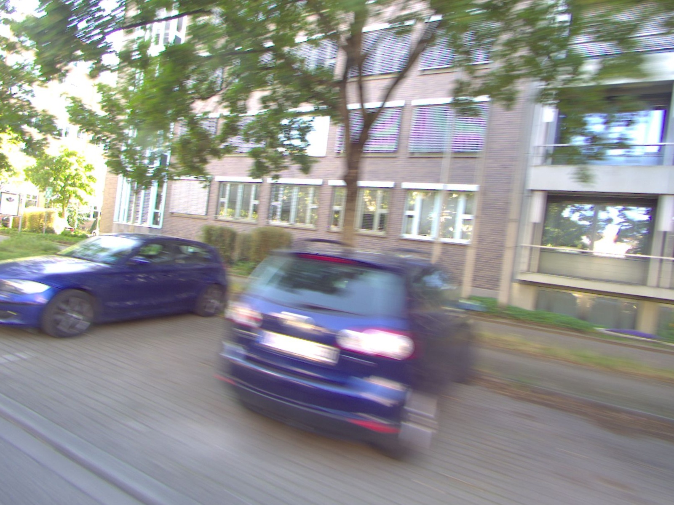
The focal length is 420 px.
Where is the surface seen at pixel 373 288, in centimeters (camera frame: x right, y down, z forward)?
(27, 26, 306)

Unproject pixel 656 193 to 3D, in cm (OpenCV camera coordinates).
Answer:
(1029, -182, 1361)

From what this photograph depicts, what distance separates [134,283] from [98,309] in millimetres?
626

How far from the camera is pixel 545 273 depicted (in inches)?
631

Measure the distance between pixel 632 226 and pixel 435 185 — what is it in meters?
7.16

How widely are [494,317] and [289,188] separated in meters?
13.2

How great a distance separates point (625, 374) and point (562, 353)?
102 centimetres

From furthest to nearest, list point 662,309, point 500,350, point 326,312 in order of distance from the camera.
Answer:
point 662,309 > point 500,350 > point 326,312

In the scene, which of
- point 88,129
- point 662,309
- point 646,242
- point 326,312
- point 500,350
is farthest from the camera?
point 646,242

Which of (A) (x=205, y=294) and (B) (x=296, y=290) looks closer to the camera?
(B) (x=296, y=290)

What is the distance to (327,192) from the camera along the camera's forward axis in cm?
2051

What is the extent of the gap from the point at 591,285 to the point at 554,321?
4.49 meters

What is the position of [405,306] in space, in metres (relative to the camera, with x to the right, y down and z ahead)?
(0.50, 0.38, 3.07)

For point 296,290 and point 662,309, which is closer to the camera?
point 296,290

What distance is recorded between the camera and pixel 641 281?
1464 cm

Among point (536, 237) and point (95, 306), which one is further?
point (536, 237)

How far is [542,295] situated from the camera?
16.0m

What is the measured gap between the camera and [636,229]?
1481cm

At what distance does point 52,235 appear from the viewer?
25.8 metres

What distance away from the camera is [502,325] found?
10.6 metres

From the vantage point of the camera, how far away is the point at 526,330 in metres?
10.3

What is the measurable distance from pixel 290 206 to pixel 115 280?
1604 cm

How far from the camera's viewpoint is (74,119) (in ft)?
39.0
